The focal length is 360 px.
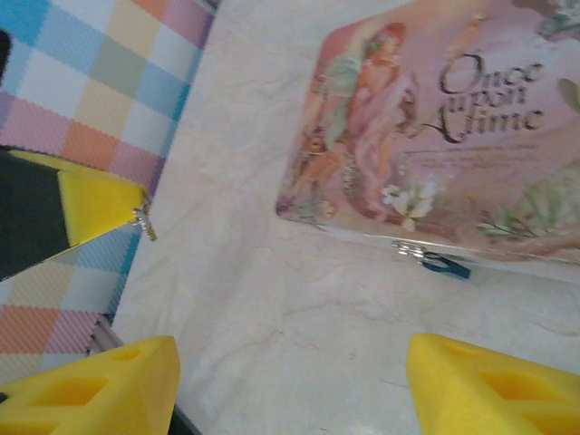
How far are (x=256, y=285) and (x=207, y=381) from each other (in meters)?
0.137

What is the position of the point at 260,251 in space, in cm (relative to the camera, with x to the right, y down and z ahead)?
(-3.1, 4.0, 43.5)

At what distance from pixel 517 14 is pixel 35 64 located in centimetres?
70.5

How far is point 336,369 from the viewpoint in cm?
32.0

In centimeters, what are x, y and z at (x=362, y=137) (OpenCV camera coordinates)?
(5.7, -6.0, 26.1)

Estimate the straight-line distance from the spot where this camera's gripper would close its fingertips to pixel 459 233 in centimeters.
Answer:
14.2

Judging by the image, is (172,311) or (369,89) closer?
(369,89)

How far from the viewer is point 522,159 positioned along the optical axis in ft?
0.601

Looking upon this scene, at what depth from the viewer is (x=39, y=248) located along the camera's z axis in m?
0.162

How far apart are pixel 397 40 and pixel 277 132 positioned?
0.234 m

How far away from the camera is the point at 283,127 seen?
0.471m

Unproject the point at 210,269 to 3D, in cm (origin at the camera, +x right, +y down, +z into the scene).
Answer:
(-10.5, 7.1, 49.8)

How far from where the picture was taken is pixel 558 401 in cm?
6.0

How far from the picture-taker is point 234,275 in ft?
1.503

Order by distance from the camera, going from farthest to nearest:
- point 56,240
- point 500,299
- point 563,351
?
point 500,299 > point 563,351 > point 56,240

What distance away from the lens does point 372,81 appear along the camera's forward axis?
0.268 m

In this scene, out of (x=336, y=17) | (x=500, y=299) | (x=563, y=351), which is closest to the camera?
(x=563, y=351)

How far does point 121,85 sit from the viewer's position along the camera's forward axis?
2.301 feet

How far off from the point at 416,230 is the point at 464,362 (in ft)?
0.483

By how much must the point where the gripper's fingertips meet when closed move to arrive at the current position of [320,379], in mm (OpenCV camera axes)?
(31, 114, 236)

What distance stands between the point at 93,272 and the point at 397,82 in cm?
68.4

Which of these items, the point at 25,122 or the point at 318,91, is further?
the point at 25,122

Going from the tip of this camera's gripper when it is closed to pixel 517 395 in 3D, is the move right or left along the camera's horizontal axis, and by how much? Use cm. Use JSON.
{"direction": "right", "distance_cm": 4.5}

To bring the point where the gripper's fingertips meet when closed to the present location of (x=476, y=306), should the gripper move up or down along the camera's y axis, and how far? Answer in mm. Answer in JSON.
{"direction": "down", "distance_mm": 29}

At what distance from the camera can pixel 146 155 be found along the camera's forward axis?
2.466 feet

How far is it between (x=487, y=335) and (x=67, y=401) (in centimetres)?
25.8

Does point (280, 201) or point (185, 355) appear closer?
point (280, 201)
